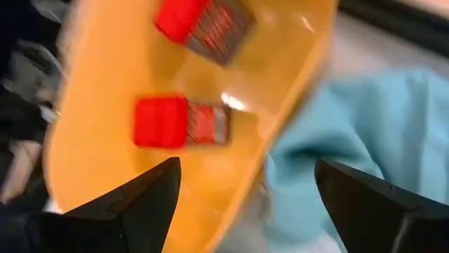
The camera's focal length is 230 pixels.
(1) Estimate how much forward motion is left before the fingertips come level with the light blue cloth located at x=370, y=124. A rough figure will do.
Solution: Approximately 5 centimeters.
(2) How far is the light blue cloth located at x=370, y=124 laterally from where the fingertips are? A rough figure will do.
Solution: Best guess: 9 centimeters right.
